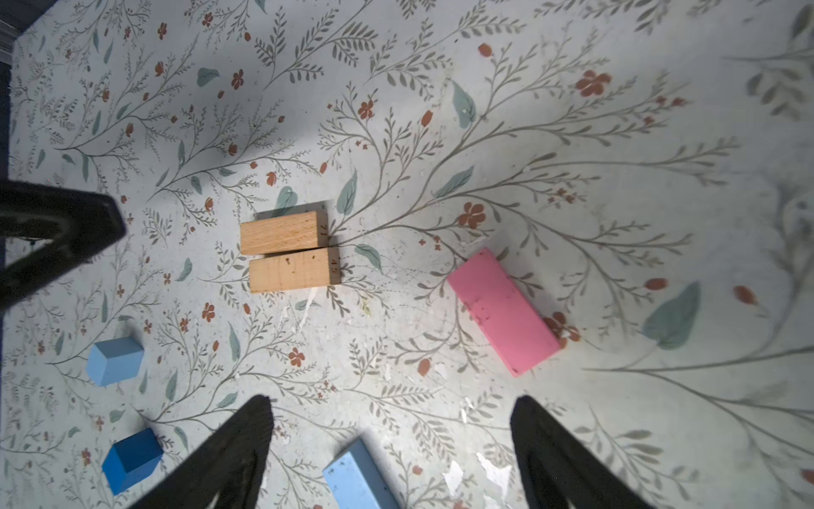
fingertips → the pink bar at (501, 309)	8.6 cm
